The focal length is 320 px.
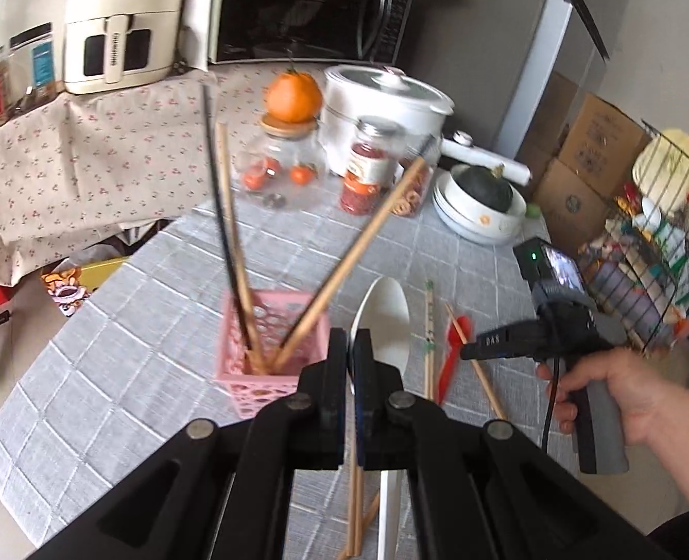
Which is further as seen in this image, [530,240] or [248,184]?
[248,184]

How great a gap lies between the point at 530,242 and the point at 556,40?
2.065 feet

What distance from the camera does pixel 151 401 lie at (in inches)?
9.45

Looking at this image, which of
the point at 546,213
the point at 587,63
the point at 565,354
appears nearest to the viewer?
the point at 565,354

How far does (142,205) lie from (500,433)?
643 millimetres

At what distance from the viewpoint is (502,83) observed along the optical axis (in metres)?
0.607

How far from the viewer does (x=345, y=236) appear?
44.7 cm

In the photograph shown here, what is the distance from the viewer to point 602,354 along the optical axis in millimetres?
174

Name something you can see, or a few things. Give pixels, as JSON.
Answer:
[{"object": "pink holder", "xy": [265, 340]}, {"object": "wire rack", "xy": [672, 242]}, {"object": "white spoon", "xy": [386, 321]}]

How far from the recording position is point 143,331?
0.284 metres

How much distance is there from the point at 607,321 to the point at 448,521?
230 millimetres

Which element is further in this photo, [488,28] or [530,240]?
[488,28]

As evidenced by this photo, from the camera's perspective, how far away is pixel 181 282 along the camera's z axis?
0.336 meters

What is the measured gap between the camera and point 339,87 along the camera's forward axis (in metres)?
0.435

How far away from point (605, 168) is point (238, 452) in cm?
122.4

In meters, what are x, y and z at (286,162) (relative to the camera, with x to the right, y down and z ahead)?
(-0.086, -0.172, 0.440)

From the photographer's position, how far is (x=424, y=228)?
498mm

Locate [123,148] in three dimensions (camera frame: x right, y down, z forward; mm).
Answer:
(-416, -238, 448)
